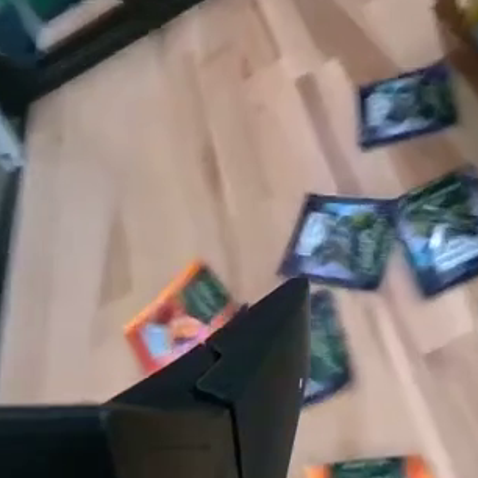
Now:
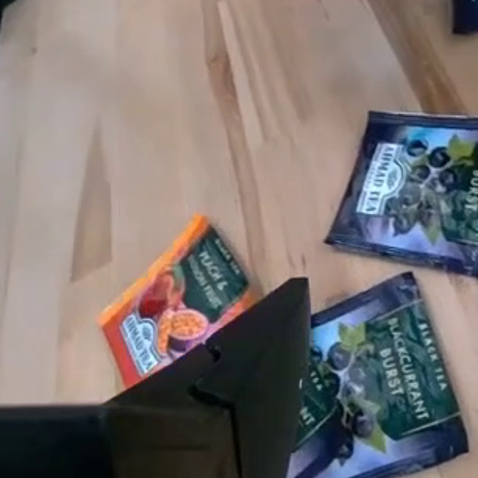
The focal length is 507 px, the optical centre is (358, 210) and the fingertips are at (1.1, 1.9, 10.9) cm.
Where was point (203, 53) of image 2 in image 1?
[196, 154]
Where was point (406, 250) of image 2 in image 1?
[324, 276]
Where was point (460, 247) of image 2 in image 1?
[354, 273]
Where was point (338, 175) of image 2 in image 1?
[286, 233]
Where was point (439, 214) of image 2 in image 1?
[344, 254]
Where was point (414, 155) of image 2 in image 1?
[331, 220]
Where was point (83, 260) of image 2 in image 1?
[110, 292]
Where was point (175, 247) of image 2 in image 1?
[179, 280]
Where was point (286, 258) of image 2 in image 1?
[252, 285]
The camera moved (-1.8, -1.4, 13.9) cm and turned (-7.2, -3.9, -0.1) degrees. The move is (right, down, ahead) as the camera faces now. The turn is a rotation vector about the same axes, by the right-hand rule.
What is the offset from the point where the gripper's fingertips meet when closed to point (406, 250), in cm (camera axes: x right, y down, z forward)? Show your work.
Same point in image 1: (324, 276)
Lens distortion: small
Corrected for the turn = (324, 276) rotated by (7.2, 3.9, 0.1) degrees = (359, 212)
Shift in x = 359 - 406 = -47 px
Pixels from centre = 359 - 358 = 1 px
Depth = (focal length * move right - pixels from centre * move ahead) / shift = (507 * (-1.8) - 1 * 13.9) / (-47) = (-912.6 - 13.9) / (-47) = -926.5 / (-47) = 19.7 cm
Right of the camera = (x - centre x) * depth / focal length = (406 - 358) * 19.7 / 507 = 1.9 cm
Down from the camera = (y - centre y) * depth / focal length = (250 - 210) * 19.7 / 507 = 1.6 cm
From the fingertips = (right, down, depth) - fingertips = (1.9, 1.6, 19.7) - (1.1, 1.9, 10.9) = (0.8, -0.3, 8.8) cm
Between the fingers? no
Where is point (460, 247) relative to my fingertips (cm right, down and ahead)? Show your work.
Same point in image 1: (354, 273)
Lens distortion: small
Corrected for the turn = (354, 273) rotated by (7.2, 3.9, 0.1) degrees = (388, 209)
Shift in x = 388 - 460 = -72 px
Pixels from centre = 388 - 358 = 30 px
Depth = (focal length * move right - pixels from centre * move ahead) / shift = (507 * (-1.8) - 30 * 13.9) / (-72) = (-912.6 - 417) / (-72) = -1329.6 / (-72) = 18.5 cm
Right of the camera = (x - centre x) * depth / focal length = (460 - 358) * 18.5 / 507 = 3.7 cm
Down from the camera = (y - centre y) * depth / focal length = (247 - 210) * 18.5 / 507 = 1.4 cm
From the fingertips = (right, down, depth) - fingertips = (3.7, 1.4, 18.5) - (1.1, 1.9, 10.9) = (2.6, -0.5, 7.6) cm
Between the fingers? no
